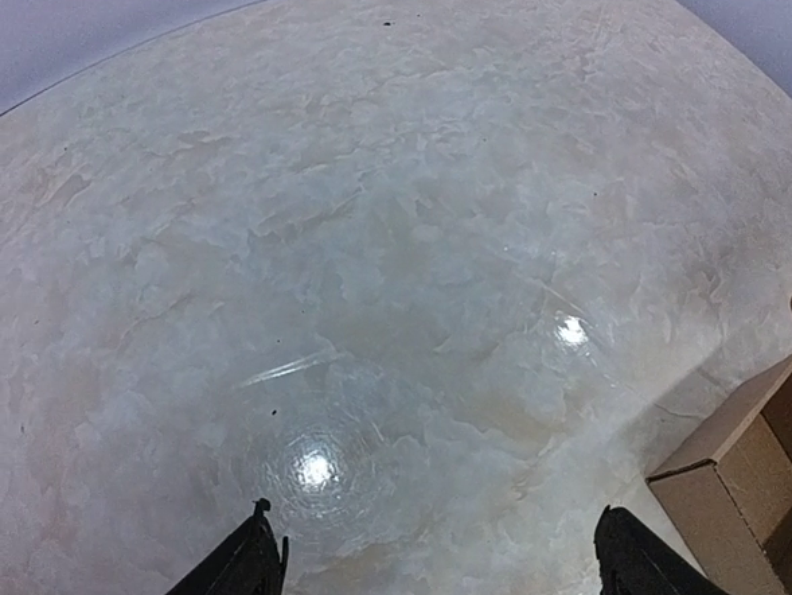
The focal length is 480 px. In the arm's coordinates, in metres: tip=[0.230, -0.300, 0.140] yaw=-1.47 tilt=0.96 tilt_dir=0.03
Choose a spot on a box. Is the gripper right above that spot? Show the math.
Box: at (760, 490)
Going straight down, the gripper lands at: (409, 540)
Offset right in the picture: about 0.214 m
Offset up in the picture: about 0.005 m
Picture right, in the arm's axes = (cos(yaw), sin(yaw)) = (cos(-1.47), sin(-1.47)) = (0.101, -0.995)
Picture up, in the arm's axes = (-sin(yaw), cos(yaw)) = (0.995, 0.101)
Move = offset right * picture right + offset up * picture up = 0.214 * (0.101, -0.995) + 0.005 * (0.995, 0.101) = (0.027, -0.212) m
Goal = tip + move = (0.230, -0.300) + (0.027, -0.212) = (0.257, -0.512) m
Length of the move = sqrt(0.027^2 + (-0.212)^2) = 0.214 m
Lined up (within 0.02 m)? 0.214 >= 0.02, so no
